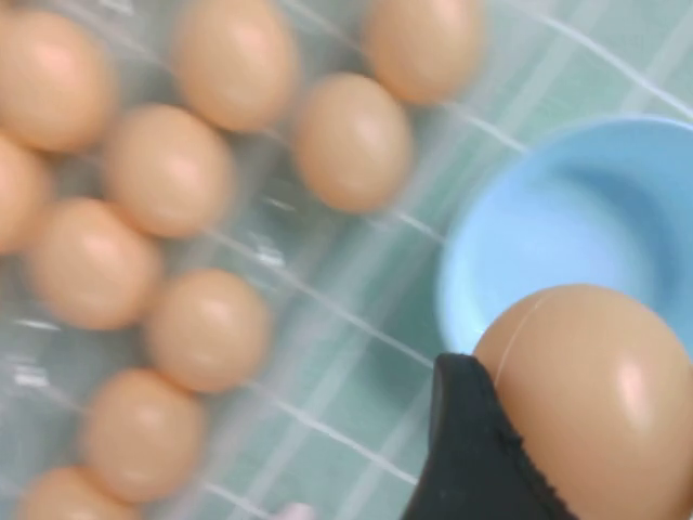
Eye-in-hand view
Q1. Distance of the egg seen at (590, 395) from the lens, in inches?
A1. Depth: 4.3 inches.

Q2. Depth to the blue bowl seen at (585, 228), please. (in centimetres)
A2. Roughly 26.2 centimetres.

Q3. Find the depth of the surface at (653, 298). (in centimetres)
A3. Close to 26.5 centimetres.

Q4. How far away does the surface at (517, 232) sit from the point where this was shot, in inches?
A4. It's 10.4 inches away.

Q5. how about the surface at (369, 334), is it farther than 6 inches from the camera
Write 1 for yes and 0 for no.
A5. 1

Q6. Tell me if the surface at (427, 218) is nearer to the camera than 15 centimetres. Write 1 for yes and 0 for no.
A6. 0

